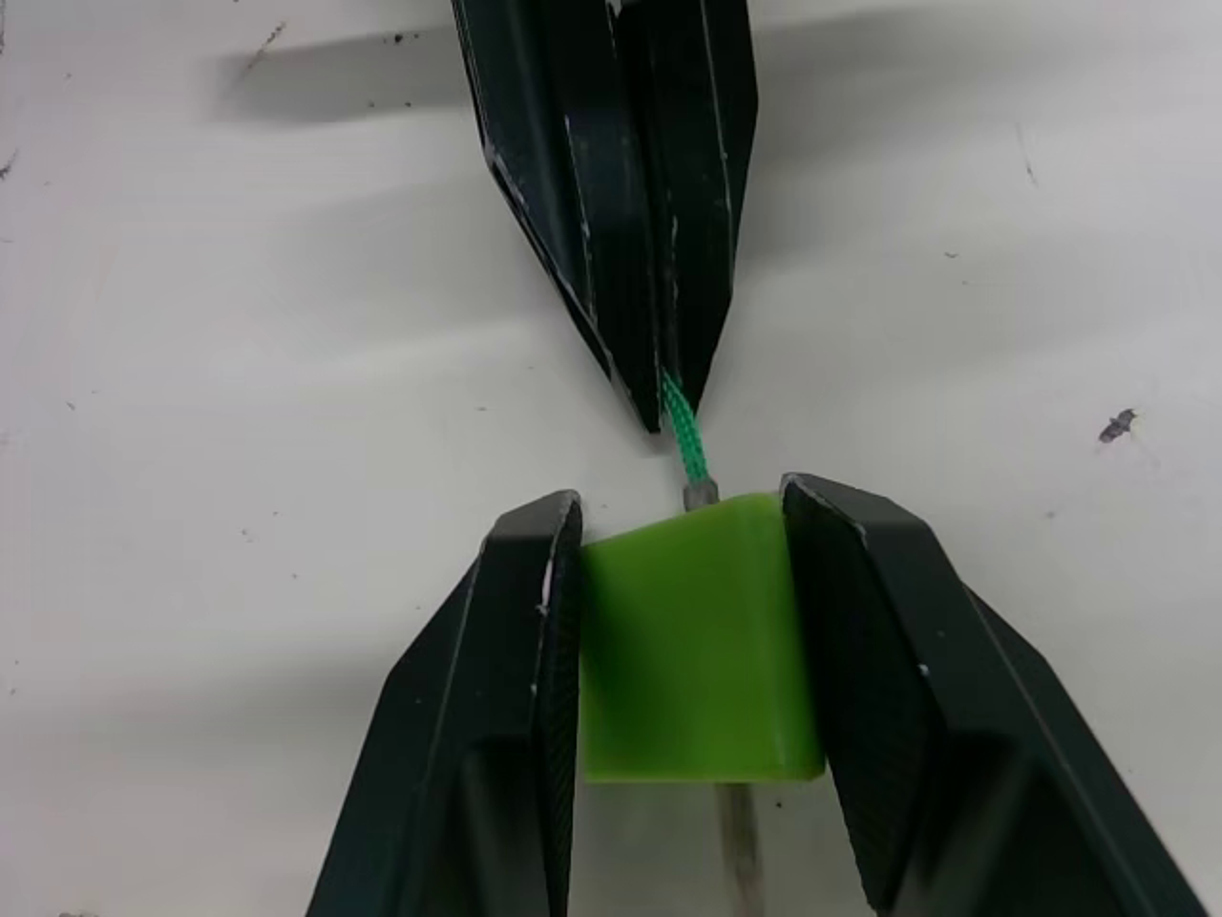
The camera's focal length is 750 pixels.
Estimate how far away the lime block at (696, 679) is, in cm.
8.0
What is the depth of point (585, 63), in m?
0.085
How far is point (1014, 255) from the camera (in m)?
0.120
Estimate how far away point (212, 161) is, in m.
0.122
